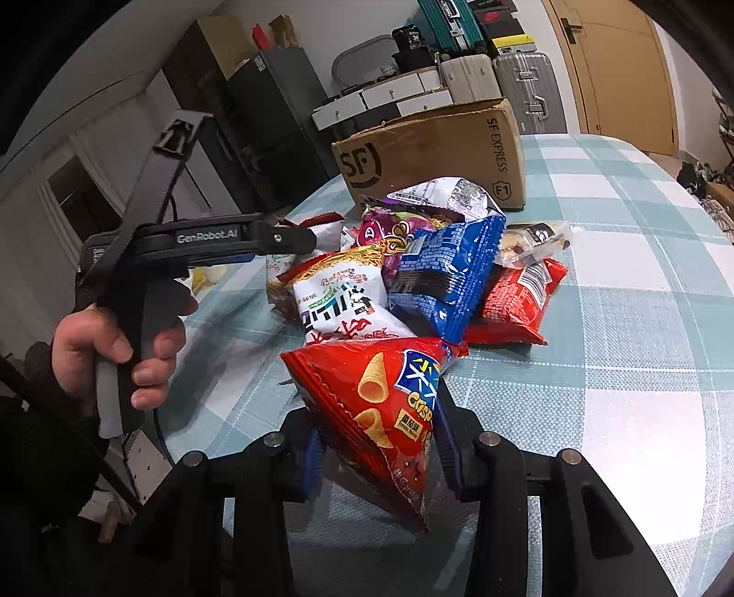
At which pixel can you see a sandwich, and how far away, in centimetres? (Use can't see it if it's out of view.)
can't see it
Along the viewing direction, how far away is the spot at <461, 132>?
It's roughly 20.3 centimetres from the lens.
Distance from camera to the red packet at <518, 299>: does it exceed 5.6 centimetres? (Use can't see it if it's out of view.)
yep
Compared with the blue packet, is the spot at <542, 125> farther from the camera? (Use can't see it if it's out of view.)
yep
